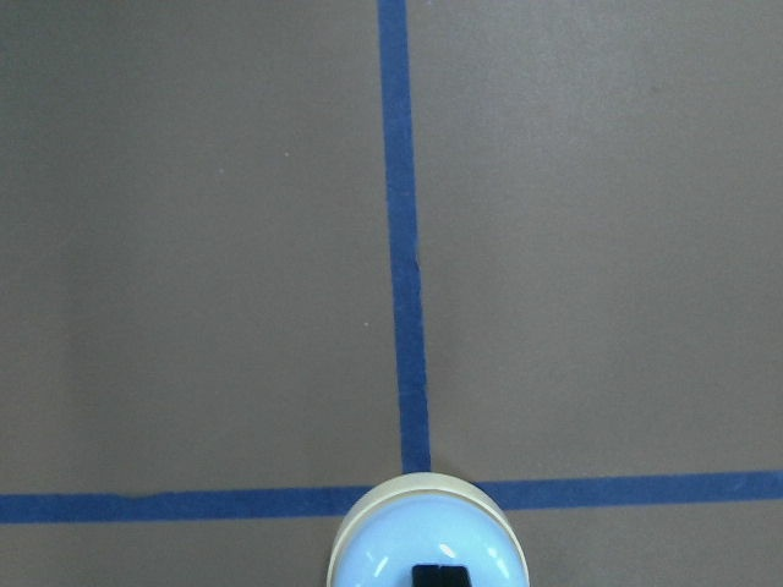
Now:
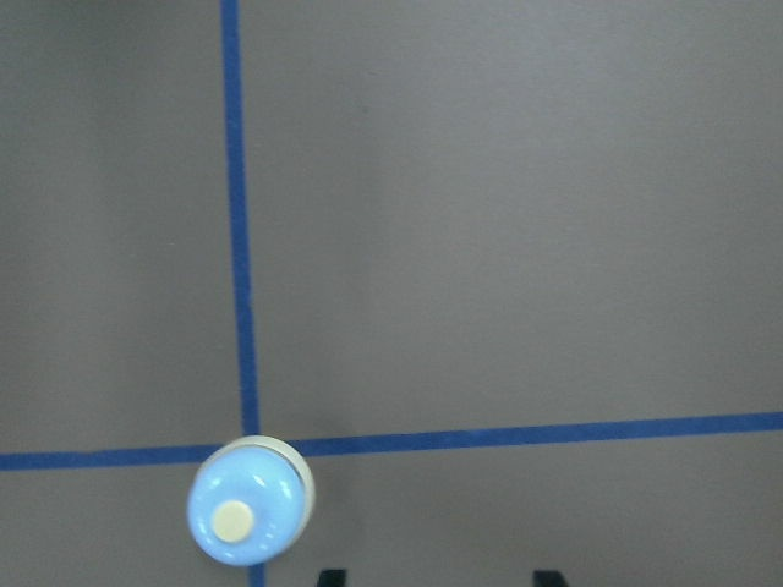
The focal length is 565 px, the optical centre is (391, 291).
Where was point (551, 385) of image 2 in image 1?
out of view
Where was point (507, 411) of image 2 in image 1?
out of view
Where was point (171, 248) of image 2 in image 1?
[291, 166]
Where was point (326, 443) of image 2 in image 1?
[538, 487]
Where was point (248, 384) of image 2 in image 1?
[413, 389]
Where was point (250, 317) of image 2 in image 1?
[417, 280]
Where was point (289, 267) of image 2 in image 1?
[483, 201]
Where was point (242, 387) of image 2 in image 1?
[402, 393]
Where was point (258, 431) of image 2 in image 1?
[428, 466]
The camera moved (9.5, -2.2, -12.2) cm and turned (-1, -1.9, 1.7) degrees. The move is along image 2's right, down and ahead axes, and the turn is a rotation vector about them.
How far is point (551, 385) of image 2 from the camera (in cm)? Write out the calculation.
Match in image 1: out of view, so can't triangulate
Depth ~ 30.8 cm
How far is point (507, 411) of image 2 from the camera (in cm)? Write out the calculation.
Match in image 1: out of view, so can't triangulate
Depth ~ 30.9 cm
